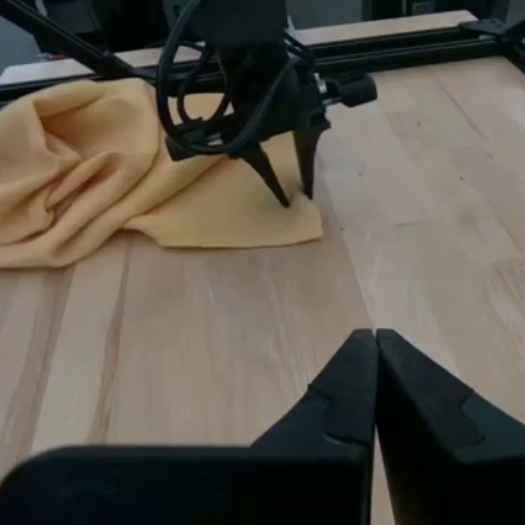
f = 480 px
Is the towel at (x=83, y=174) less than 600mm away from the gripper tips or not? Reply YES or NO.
YES
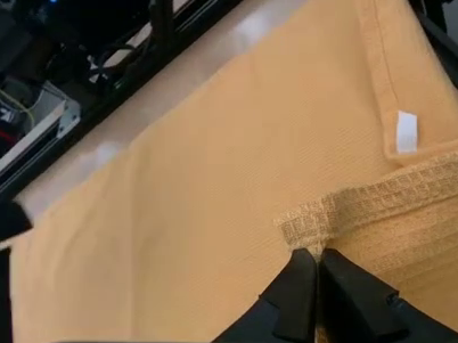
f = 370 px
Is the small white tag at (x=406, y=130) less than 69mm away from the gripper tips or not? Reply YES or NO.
NO
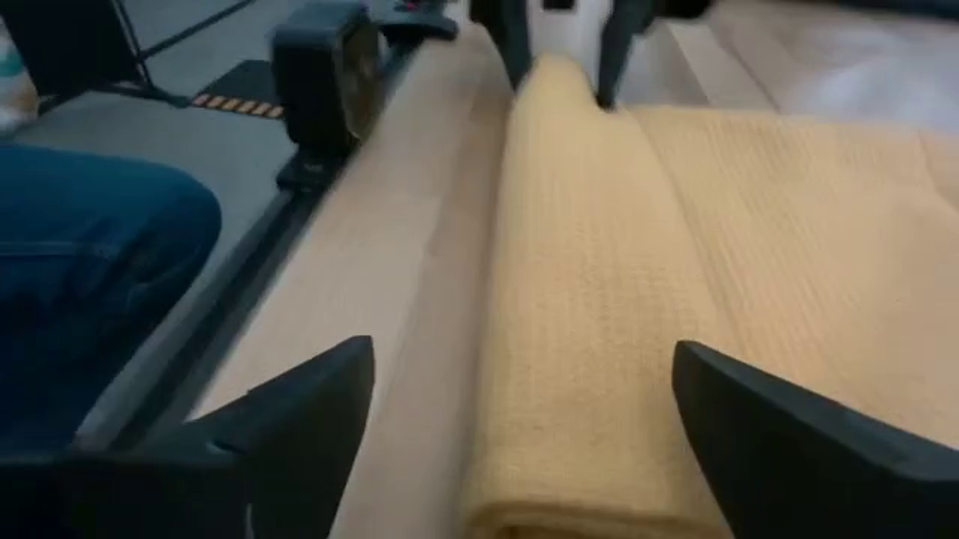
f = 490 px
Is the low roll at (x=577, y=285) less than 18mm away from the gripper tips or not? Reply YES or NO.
NO
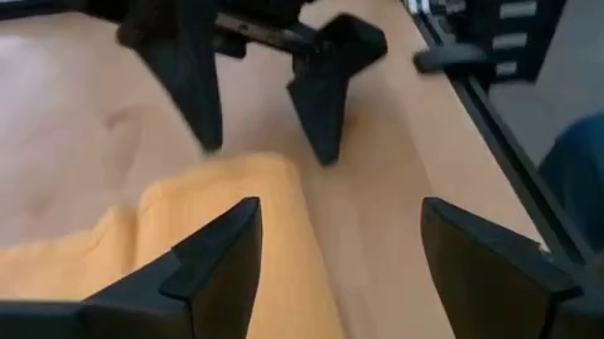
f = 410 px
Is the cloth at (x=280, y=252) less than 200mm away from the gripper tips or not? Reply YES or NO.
YES
